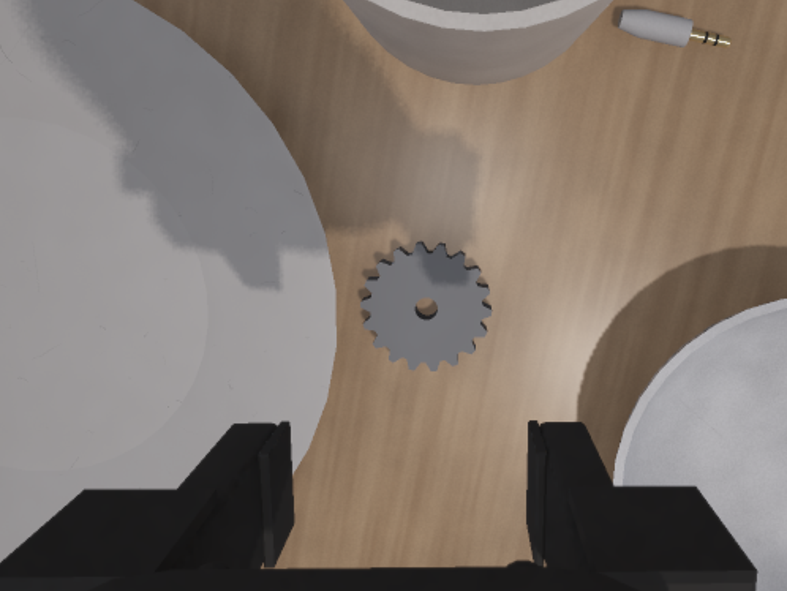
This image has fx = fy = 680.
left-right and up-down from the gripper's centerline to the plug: 75 mm to the right; 102 mm up
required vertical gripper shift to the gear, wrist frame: 8 mm up
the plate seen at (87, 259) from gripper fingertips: 152 mm
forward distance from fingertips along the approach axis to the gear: 92 mm
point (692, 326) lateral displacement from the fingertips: 91 mm to the right
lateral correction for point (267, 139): 49 mm to the left
